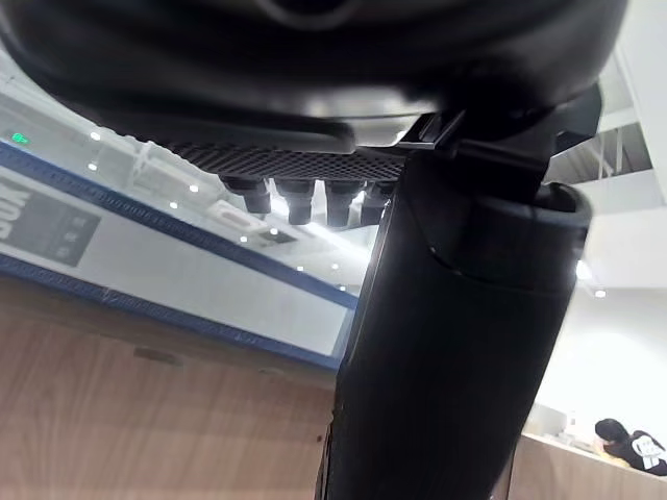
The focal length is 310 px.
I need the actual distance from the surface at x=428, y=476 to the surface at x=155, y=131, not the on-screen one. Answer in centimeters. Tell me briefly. The distance is about 7.4 cm.
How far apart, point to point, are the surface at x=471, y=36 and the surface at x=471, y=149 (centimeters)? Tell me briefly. Best guess: 1.3 cm.
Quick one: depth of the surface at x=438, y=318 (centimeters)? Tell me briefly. Close to 4.6 cm.
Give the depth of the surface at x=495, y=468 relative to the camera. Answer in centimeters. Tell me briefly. 5.1 cm from the camera.
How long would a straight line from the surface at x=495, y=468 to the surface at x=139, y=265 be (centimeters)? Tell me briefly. I'd say 17.8 cm.
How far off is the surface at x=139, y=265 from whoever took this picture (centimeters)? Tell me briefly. About 16.5 cm.
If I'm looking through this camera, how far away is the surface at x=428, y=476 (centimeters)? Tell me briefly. Maybe 5.2 cm.
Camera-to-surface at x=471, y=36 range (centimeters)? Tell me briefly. The camera is 3.6 cm from the surface at x=471, y=36.
